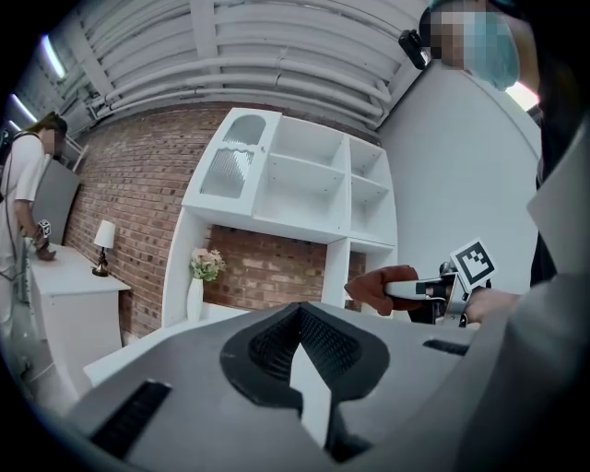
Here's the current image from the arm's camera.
Distance of the spot at (333,121) from the lens?
About 119 cm.

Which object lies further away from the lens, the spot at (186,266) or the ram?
Ram not visible.

In this image, which is closer: the spot at (395,229) or the cloth?
The cloth.

